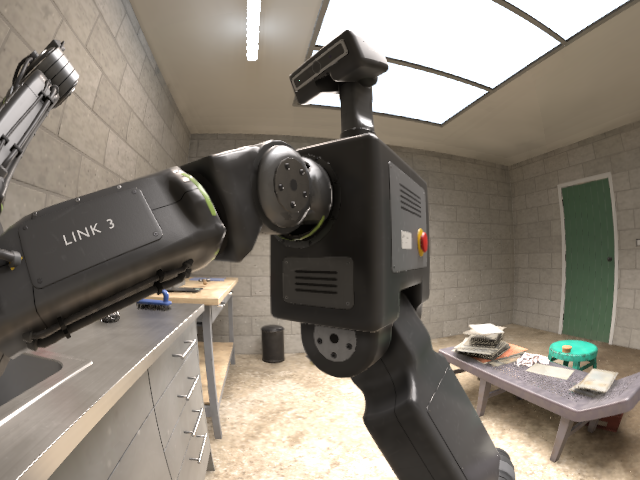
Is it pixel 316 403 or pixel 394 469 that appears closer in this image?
pixel 394 469

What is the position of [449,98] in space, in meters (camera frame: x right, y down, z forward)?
(1.185, -1.295, 2.332)

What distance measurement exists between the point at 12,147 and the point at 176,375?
87.7cm

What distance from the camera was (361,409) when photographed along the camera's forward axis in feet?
6.231

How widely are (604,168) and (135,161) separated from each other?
4727 millimetres

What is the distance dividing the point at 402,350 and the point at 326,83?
46.3 centimetres

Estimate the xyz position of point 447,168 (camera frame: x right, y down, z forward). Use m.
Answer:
(1.778, -0.997, 3.804)

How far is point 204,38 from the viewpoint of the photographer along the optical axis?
156.1 centimetres

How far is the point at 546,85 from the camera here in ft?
5.883

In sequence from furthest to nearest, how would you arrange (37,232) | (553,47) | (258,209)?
1. (553,47)
2. (258,209)
3. (37,232)

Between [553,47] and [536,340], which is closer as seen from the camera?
[553,47]

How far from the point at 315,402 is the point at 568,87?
341.1cm

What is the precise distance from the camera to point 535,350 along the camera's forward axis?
8.576ft

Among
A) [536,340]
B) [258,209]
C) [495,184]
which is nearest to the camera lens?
[258,209]

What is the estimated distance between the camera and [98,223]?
0.164 meters

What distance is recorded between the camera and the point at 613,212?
2.256 metres

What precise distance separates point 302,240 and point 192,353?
972 mm

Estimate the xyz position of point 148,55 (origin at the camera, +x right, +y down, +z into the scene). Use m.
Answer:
(-1.196, -1.287, 1.551)

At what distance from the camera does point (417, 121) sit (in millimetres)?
2839

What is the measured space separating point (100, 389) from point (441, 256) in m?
3.891

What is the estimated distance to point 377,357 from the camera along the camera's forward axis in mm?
360

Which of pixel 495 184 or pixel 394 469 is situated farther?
pixel 495 184

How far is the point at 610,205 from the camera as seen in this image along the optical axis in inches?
90.68
